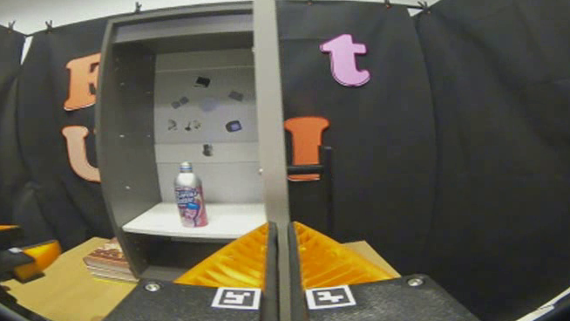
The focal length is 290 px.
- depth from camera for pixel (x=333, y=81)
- 1.079 metres
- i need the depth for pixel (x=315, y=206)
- 1.108 metres
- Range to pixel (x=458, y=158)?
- 0.997 metres
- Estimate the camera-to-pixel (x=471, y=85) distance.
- 0.894 metres
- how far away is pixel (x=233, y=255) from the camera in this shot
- 0.116 metres
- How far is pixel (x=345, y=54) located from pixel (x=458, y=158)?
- 0.694 metres
